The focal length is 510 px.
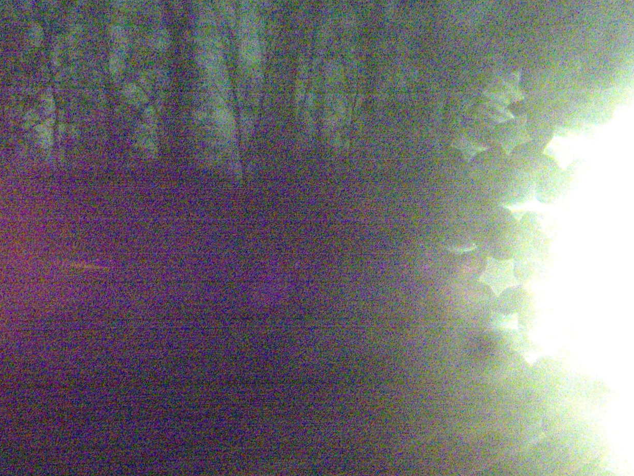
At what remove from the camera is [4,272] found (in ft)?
20.9

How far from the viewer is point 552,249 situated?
11650 mm

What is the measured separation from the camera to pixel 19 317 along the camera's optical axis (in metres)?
5.67

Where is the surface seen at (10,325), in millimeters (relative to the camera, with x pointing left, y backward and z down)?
(3242, -5496, 893)

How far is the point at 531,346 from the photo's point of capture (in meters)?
8.21

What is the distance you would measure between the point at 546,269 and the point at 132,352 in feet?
29.7

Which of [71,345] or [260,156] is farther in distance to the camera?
[260,156]

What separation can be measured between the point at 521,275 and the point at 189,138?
9748 mm

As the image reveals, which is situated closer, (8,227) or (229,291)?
(8,227)

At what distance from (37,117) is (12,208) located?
1096 millimetres

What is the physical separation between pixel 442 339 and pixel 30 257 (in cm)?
653

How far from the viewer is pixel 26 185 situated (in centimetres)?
706

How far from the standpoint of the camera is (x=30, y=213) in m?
6.33

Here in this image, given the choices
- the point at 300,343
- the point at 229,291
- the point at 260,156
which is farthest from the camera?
the point at 300,343

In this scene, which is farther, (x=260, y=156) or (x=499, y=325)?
(x=499, y=325)

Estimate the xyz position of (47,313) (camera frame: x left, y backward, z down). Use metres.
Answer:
(2.56, -4.94, 0.70)

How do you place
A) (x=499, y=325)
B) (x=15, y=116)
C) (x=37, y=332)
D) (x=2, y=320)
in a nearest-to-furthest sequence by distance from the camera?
(x=37, y=332)
(x=2, y=320)
(x=15, y=116)
(x=499, y=325)

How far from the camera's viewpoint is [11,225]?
6.83 metres

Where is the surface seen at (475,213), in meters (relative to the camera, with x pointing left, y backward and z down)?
(-3.68, -11.71, -0.53)

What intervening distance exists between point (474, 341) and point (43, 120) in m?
7.34

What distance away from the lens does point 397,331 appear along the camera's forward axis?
868 cm

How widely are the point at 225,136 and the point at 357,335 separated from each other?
3.49 metres

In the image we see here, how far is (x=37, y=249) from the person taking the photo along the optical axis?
7125 millimetres
